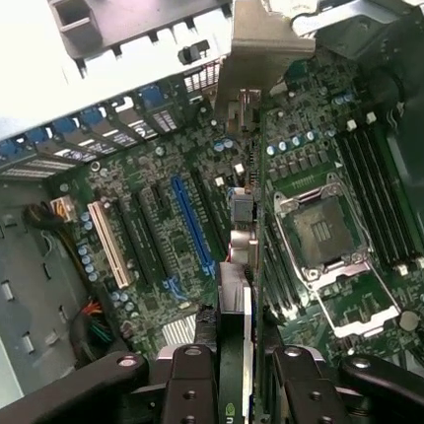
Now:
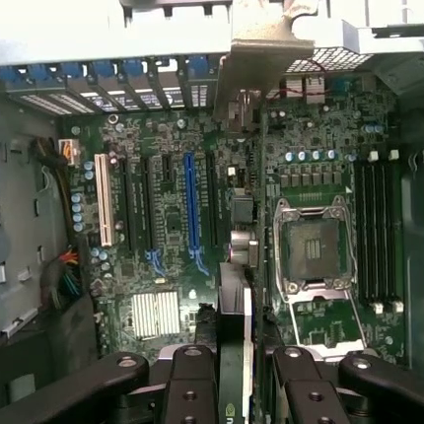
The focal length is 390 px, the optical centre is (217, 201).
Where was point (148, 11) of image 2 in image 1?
[99, 56]
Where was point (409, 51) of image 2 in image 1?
[346, 18]
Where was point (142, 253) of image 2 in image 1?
[160, 284]
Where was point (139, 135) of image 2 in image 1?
[124, 174]
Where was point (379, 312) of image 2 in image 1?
[404, 273]
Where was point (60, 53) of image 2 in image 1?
[21, 124]
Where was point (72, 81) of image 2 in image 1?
[41, 145]
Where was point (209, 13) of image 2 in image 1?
[155, 39]
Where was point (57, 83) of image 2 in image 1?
[28, 151]
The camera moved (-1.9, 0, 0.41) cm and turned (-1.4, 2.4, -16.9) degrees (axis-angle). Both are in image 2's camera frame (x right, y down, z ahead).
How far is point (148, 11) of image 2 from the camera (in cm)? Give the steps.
Match in image 1: (99, 56)
Lens distortion: small
Without the rotation = (99, 56) rotated by (1.4, -2.4, 16.9) degrees = (130, 12)
Shift in x = 130 − 148 = -18 px
Pixels from centre = 130 − 217 = -87 px
Depth = (focal length × move right − pixels from centre × move ahead) ÷ shift = (390 × (-1.9) − (-87) × 0.41) ÷ (-18) = (-741 − (-35.67)) ÷ (-18) = -705.33 ÷ (-18) = 39.2 cm
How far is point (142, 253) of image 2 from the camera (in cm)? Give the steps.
Match in image 1: (160, 284)
Lens distortion: small
Without the rotation = (160, 284) rotated by (1.4, -2.4, 16.9) degrees = (123, 252)
Shift in x = 123 − 142 = -19 px
Pixels from centre = 123 − 217 = -94 px
Depth = (focal length × move right − pixels from centre × move ahead) ÷ shift = (390 × (-1.9) − (-94) × 0.41) ÷ (-19) = (-741 − (-38.54)) ÷ (-19) = -702.46 ÷ (-19) = 37.0 cm
